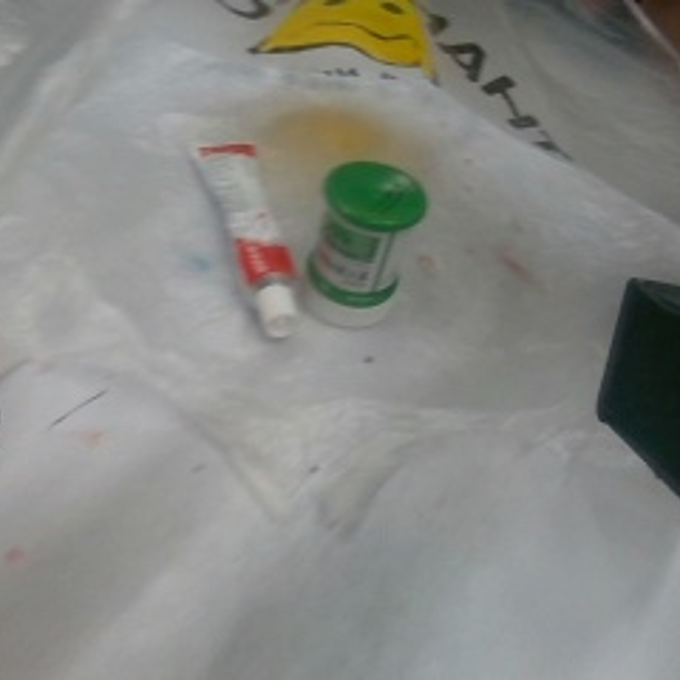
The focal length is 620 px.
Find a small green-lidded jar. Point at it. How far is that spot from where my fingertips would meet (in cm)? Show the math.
Where the fingertips would meet: pixel (294, 314), depth ≈ 10.8 cm
Small green-lidded jar: pixel (378, 202), depth ≈ 22.4 cm
Ahead = object depth - fingertip depth = 22.4 - 10.8 = 11.6 cm
Right of the fingertips ≈ 3.6 cm
Down from the fingertips ≈ -4.6 cm
Total distance = √(ahead² + right² + down²) = √(11.6² + 3.6² + (-4.6)²) = 13.0 cm
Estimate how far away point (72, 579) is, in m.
0.175
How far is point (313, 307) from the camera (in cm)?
25.5
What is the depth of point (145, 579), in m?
0.179
